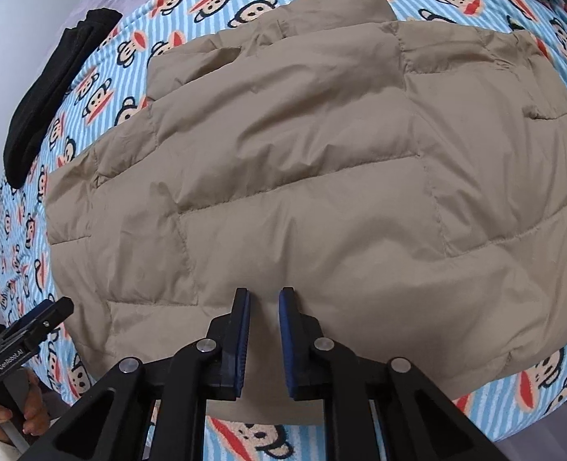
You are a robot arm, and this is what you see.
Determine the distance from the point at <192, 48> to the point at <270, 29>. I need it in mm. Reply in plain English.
Between the point at <192, 48> and the point at <270, 29>, the distance is 80 mm.
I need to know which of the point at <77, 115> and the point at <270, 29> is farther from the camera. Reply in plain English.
Depth comparison of the point at <77, 115> and the point at <270, 29>: the farther is the point at <77, 115>.
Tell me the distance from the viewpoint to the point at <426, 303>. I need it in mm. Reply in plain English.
The distance between the lens and the point at <426, 303> is 107 mm.
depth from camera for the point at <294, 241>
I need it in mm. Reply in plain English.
The photo places the point at <294, 241> at a depth of 120 mm.
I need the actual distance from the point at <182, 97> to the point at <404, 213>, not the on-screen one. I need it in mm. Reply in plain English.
The estimated distance from the point at <404, 213> to the point at <182, 97> is 159 mm.
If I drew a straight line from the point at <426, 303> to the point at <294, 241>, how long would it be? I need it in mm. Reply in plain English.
The Euclidean distance from the point at <426, 303> to the point at <294, 241> measures 73 mm.
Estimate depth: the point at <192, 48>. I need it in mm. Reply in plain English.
In camera coordinates, the point at <192, 48> has a depth of 190 mm.
